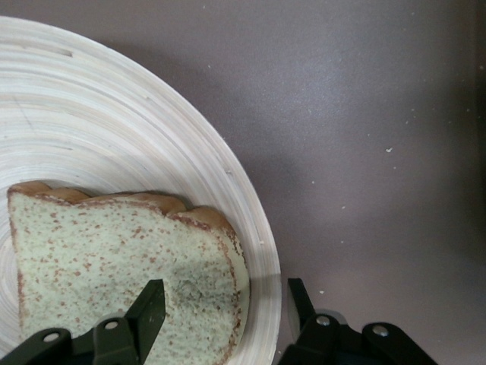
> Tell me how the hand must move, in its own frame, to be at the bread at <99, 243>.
Shift 0.072 meters to the left, 0.025 meters up and 0.006 meters forward.
